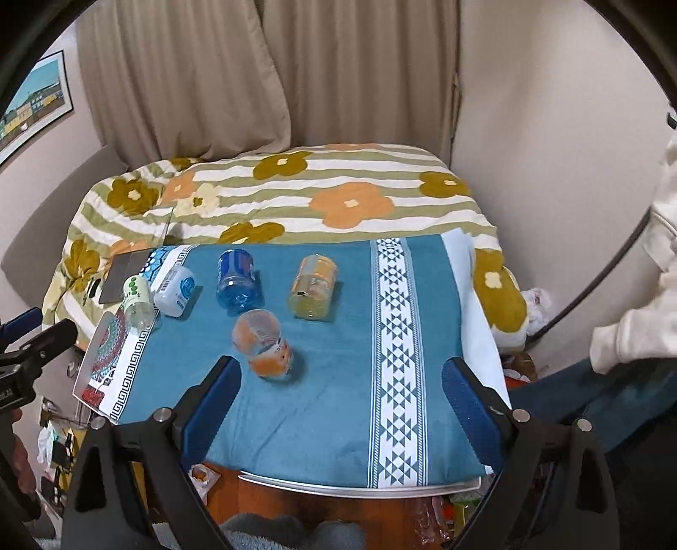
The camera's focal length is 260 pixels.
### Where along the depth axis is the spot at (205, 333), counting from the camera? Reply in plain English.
Relative to the camera, the spot at (205, 333) sits at a depth of 37.1 cm.

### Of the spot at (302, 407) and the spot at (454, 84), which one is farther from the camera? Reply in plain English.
Between the spot at (302, 407) and the spot at (454, 84), the one that lies farther from the camera is the spot at (454, 84).

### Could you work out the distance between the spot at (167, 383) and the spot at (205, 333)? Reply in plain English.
Taking depth into account, the spot at (167, 383) and the spot at (205, 333) are 10.5 cm apart.

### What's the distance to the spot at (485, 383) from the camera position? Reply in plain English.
The camera is separated from the spot at (485, 383) by 25.4 cm.

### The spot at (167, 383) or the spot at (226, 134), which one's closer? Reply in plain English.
Of the spot at (226, 134) and the spot at (167, 383), the lower depth value goes to the spot at (167, 383).

